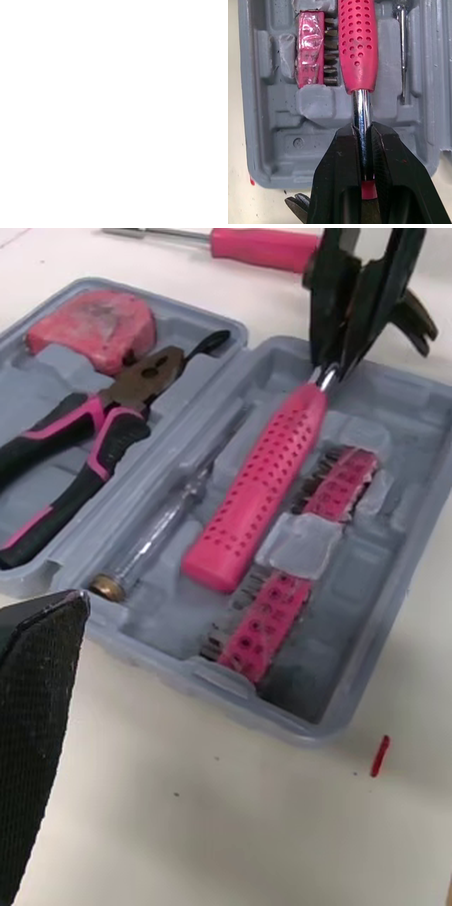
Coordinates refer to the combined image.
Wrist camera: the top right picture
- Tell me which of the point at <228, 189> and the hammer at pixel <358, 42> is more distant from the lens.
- The point at <228, 189>
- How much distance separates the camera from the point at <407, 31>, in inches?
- 4.5 in
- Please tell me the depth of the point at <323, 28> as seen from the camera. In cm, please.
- 12.1 cm
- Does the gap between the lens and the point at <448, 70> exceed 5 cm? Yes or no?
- Yes
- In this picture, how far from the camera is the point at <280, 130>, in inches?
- 5.0 in
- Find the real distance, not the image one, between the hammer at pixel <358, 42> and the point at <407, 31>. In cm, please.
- 3.6 cm
